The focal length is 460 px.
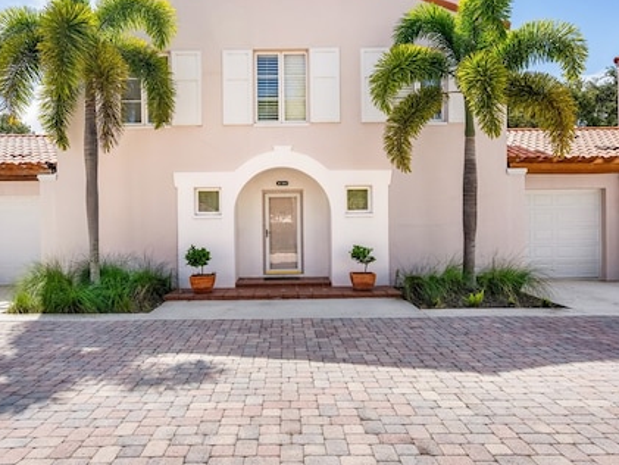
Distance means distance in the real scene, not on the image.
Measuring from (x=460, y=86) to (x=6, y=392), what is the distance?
9274mm

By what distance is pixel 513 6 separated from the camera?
9.97m

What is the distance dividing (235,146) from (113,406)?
8216 millimetres

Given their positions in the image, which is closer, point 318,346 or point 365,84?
point 318,346

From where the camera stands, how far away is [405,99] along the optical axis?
10.6 meters

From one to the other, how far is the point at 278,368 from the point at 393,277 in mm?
6827

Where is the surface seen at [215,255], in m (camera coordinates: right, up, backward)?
(-2.43, -0.58, -11.74)

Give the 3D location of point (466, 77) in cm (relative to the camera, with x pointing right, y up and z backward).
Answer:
(311, 310, -937)

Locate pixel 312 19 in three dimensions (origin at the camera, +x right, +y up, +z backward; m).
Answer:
(0.06, 5.49, -11.89)

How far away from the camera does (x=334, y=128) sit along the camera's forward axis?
12005 millimetres

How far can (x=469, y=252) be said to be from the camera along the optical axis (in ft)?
35.5

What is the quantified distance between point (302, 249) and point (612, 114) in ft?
88.2

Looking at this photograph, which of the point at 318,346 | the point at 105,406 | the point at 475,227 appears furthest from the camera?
the point at 475,227

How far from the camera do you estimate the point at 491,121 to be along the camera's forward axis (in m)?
9.25

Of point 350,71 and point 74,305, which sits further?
point 350,71

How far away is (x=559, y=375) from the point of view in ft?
19.0

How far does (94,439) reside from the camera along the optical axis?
3.98 meters

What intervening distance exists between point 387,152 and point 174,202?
5527 mm

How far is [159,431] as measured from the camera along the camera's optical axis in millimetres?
4144

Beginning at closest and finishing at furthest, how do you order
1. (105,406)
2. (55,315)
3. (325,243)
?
1. (105,406)
2. (55,315)
3. (325,243)

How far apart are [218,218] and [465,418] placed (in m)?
8.41

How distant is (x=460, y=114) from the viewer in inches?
484
